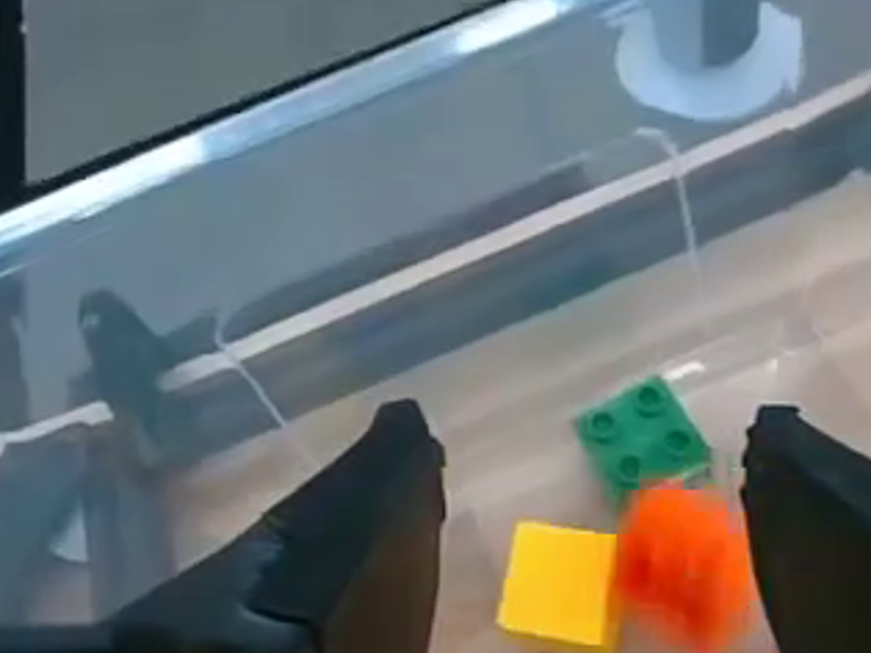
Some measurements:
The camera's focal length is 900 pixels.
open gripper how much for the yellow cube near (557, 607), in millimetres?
30 mm
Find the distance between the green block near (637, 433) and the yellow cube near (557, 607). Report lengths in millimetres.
59 mm
